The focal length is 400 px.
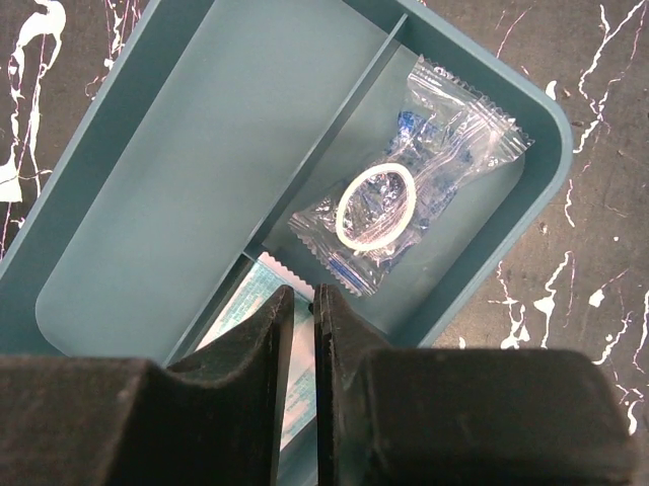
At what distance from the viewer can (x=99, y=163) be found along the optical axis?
0.167 m

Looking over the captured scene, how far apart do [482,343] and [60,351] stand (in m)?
0.197

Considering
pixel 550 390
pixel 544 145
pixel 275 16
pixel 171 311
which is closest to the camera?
pixel 550 390

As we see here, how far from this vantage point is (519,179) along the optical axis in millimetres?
157

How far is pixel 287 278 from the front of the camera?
0.159 metres

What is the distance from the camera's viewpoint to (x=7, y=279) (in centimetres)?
16.3

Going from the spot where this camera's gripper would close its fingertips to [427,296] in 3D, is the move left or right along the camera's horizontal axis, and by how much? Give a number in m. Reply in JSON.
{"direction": "right", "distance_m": 0.052}

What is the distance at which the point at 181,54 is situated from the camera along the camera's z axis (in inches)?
6.60

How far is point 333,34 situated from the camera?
0.161 meters

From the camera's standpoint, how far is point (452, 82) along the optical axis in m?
0.137

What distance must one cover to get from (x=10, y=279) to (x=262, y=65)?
13.8 centimetres

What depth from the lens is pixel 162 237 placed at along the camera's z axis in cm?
17.9

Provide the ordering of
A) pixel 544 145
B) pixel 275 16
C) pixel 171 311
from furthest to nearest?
pixel 171 311 → pixel 275 16 → pixel 544 145

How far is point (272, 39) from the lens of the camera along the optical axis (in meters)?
0.164

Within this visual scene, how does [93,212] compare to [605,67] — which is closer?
[605,67]

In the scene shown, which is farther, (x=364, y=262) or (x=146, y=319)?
(x=146, y=319)

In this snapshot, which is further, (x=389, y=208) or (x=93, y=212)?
(x=93, y=212)

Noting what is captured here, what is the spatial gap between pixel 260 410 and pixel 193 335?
11.6cm

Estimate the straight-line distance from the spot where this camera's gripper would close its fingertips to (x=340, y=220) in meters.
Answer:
0.032

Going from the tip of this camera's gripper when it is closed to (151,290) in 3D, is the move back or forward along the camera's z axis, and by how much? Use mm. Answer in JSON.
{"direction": "forward", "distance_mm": 34}

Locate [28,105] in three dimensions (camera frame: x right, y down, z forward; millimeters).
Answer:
(-134, -64, 179)

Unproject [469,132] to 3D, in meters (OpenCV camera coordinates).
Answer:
(0.049, -0.039, 0.136)

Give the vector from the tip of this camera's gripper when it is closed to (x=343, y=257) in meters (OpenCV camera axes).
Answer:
(0.016, -0.012, 0.018)

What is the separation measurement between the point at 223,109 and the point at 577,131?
14.6cm

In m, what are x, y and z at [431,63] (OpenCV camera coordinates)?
(0.037, -0.064, 0.137)

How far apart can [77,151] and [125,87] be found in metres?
0.031

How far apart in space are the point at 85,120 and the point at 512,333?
0.193 metres
